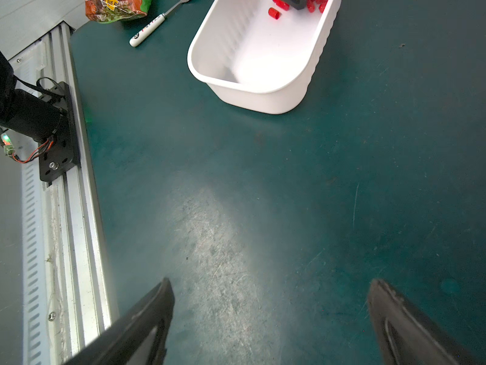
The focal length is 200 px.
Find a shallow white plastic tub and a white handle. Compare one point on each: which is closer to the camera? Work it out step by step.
Shallow white plastic tub: pixel (253, 55), depth ≈ 34.0 cm
White handle: pixel (139, 37), depth ≈ 41.4 cm
Compare the depths: 34.0 < 41.4
Answer: shallow white plastic tub
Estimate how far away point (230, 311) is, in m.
0.229
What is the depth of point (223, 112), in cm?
32.1
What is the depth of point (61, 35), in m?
0.502
